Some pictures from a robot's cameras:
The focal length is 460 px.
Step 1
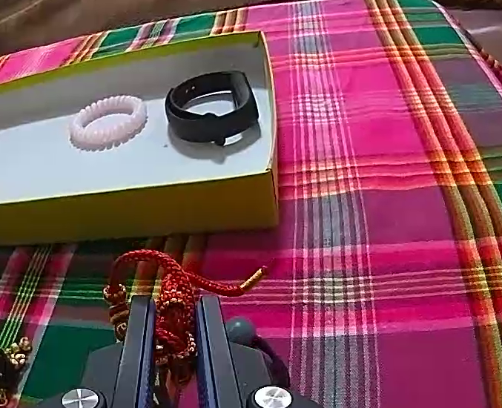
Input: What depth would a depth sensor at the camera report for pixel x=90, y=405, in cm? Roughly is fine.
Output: about 7 cm
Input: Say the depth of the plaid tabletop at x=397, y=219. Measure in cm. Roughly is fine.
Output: about 20 cm
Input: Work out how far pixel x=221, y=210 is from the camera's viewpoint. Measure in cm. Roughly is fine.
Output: about 20 cm
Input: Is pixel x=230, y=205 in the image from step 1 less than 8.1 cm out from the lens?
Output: no
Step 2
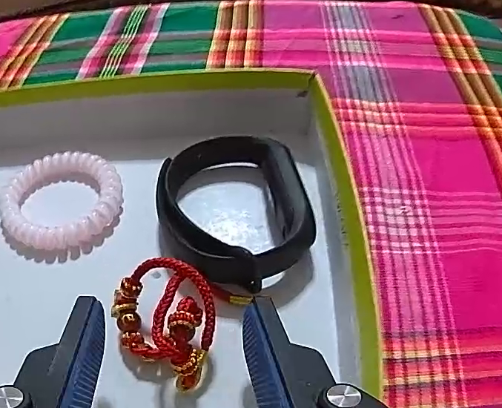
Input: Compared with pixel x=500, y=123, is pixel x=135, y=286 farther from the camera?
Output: no
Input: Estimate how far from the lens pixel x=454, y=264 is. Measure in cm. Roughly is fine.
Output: about 16 cm
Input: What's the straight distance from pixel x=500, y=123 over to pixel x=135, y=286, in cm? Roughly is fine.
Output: about 20 cm
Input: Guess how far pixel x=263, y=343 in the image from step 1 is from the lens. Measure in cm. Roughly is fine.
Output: about 16 cm
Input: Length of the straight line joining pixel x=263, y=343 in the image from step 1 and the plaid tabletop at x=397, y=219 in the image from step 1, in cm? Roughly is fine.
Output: about 8 cm
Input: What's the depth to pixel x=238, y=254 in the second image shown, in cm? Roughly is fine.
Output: about 14 cm
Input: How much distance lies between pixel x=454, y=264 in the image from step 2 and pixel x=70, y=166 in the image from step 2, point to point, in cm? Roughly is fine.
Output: about 16 cm
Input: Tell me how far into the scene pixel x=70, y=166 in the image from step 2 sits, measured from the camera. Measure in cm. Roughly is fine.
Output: about 19 cm
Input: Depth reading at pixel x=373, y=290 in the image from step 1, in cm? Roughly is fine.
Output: about 18 cm
